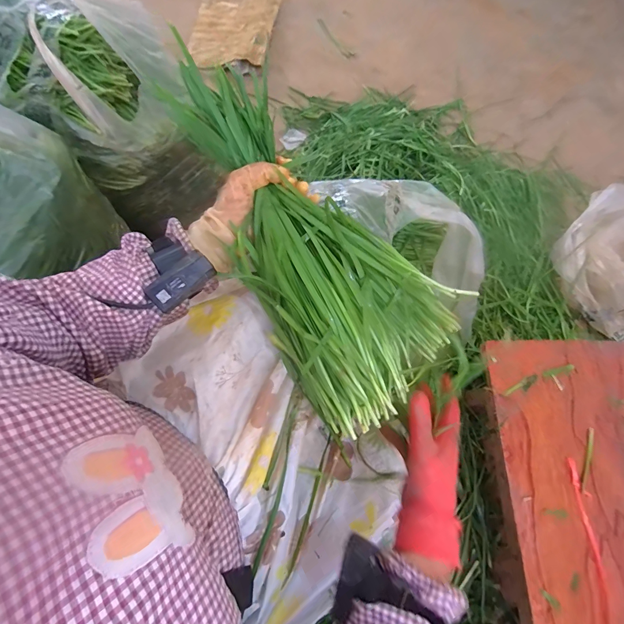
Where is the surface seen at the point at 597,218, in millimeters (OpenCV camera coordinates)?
(858, -280, 1047)

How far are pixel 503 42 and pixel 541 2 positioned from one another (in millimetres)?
286

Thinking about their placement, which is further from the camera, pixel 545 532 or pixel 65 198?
pixel 65 198

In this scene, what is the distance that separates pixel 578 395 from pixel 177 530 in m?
0.610

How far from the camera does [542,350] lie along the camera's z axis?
57.6 centimetres

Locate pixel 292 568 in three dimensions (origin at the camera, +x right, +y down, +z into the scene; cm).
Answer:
(-2.2, 28.8, 39.1)

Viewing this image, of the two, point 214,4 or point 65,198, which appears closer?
point 65,198

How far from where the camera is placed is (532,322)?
0.975 metres

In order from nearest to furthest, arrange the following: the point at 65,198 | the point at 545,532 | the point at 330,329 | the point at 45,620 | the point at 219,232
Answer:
1. the point at 45,620
2. the point at 330,329
3. the point at 219,232
4. the point at 545,532
5. the point at 65,198

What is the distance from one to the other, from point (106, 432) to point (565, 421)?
626 mm

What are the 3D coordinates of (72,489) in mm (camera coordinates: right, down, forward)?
(-133, 98, 194)

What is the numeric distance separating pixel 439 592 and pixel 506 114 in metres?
1.483

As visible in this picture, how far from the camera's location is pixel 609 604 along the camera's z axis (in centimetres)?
48.0

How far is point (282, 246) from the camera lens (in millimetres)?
373

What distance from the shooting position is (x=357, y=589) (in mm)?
336

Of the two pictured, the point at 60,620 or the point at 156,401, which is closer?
the point at 60,620

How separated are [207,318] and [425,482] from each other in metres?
0.299

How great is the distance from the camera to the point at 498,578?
2.185 feet

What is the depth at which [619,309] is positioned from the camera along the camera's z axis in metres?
0.947

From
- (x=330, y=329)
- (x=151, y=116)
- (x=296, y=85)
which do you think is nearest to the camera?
(x=330, y=329)

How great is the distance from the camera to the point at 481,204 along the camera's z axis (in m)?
0.986

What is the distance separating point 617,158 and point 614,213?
55.8 cm

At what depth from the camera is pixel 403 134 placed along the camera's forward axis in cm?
112.5
